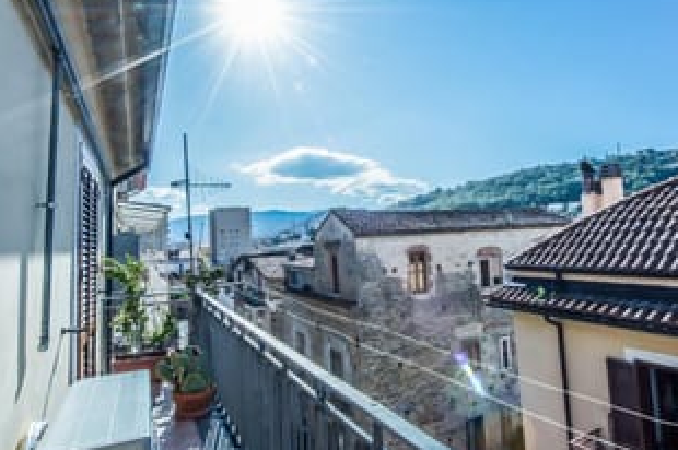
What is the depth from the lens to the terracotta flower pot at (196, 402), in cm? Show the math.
Opposite edges: (172, 398), (214, 398)
Actual span across the view ≈ 34.3 cm
Apparent span = 214 − 172 = 42 px
Focal length ≈ 440 px
Depth = focal length × actual span / apparent span = 440 × 34.3 / 42 = 359.3 cm
